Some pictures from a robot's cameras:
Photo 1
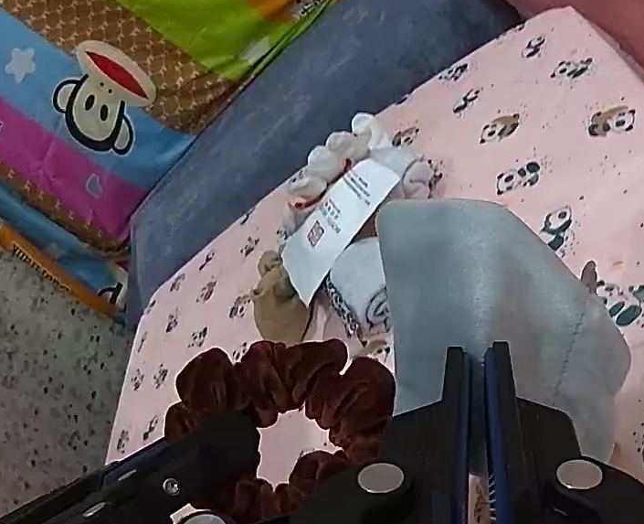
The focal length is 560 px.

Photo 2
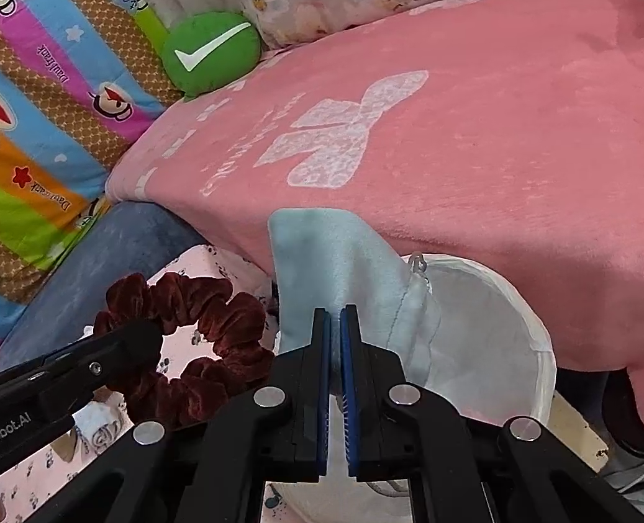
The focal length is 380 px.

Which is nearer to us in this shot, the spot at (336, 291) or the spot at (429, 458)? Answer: the spot at (429, 458)
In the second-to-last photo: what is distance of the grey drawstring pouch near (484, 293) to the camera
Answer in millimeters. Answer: 136 mm
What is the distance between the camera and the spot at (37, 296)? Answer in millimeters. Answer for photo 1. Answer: 949 mm
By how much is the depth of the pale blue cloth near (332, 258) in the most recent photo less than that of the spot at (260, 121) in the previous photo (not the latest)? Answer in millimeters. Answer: 766 mm
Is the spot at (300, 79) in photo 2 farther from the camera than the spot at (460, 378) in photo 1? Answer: yes
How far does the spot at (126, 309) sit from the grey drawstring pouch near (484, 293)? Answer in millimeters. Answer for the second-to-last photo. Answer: 1126 mm
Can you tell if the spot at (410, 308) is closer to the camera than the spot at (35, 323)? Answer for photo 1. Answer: yes
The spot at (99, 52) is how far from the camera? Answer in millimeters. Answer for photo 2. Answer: 945 mm
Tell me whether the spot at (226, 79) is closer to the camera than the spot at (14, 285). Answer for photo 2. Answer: no
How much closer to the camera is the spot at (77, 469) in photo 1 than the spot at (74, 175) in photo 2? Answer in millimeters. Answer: 190 mm
